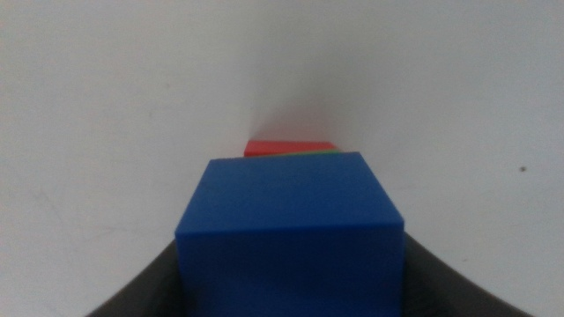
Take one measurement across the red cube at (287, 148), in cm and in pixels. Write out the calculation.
Actual span ≈ 5.6 cm
Edge pixels: (245, 148), (337, 148)
Apparent span = 337 − 245 = 92 px
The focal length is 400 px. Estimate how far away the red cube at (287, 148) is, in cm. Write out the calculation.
Depth = focal length × actual span / apparent span = 400 × 5.6 / 92 = 24.3 cm
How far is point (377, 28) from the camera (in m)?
0.24
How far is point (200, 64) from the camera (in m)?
0.24
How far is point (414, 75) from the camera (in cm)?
25.0
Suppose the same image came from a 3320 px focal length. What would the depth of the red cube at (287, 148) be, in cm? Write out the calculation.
Depth = focal length × actual span / apparent span = 3320 × 5.6 / 92 = 202.1 cm
